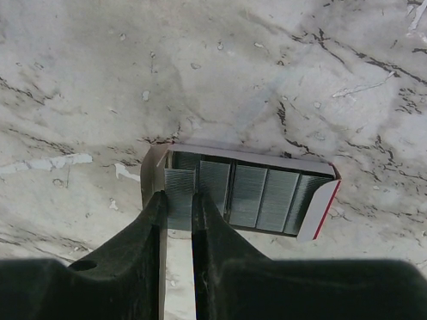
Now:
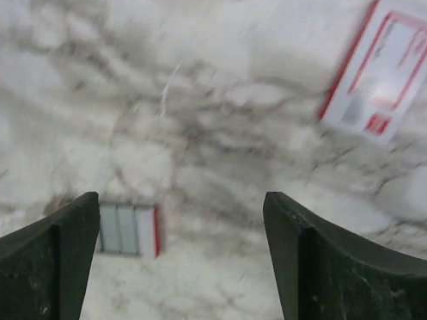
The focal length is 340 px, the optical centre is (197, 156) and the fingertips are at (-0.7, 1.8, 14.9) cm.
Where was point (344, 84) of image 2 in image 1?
out of view
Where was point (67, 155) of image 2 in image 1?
[182, 74]
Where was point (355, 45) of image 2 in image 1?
out of view
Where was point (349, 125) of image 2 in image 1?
out of view
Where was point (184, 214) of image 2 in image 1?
[374, 182]
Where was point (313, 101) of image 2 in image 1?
out of view
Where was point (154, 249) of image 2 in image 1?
[316, 230]
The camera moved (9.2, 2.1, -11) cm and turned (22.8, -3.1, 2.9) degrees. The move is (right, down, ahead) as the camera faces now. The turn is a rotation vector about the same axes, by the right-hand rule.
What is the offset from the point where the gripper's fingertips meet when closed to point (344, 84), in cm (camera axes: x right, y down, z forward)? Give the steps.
In image 1: out of view, so can't triangulate
Depth by eye ≈ 18.1 cm
Right of the camera = (x − centre x) × depth ÷ focal length = (344 − 197) × 18.1 ÷ 340 = 7.8 cm
Down from the camera = (y − centre y) × depth ÷ focal length = (84 − 156) × 18.1 ÷ 340 = -3.8 cm
Offset = (right, down, depth) − fingertips = (7.8, -3.8, 18.1) − (-0.7, 1.8, 14.9) = (8.5, -5.6, 3.2) cm
Between the fingers? no
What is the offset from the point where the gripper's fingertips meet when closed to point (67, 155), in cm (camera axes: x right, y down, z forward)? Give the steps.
In image 1: (182, 74)
Lens distortion: small
With the camera's turn undone = (182, 74) rotated by (-22.8, 3.1, -2.9) degrees = (200, 212)
Shift in x = 200 − 67 = 133 px
Pixels from centre = 200 − 197 = 3 px
Depth = (focal length × move right − pixels from centre × move ahead) ÷ shift = (340 × 9.2 − 3 × (-11)) ÷ 133 = (3128 − (-33)) ÷ 133 = 3161 ÷ 133 = 23.8 cm
Right of the camera = (x − centre x) × depth ÷ focal length = (67 − 197) × 23.8 ÷ 340 = -9.1 cm
Down from the camera = (y − centre y) × depth ÷ focal length = (155 − 156) × 23.8 ÷ 340 = -0.1 cm
Offset = (right, down, depth) − fingertips = (-9.1, -0.1, 23.8) − (-0.7, 1.8, 14.9) = (-8.4, -1.9, 8.9) cm
Between the fingers? no
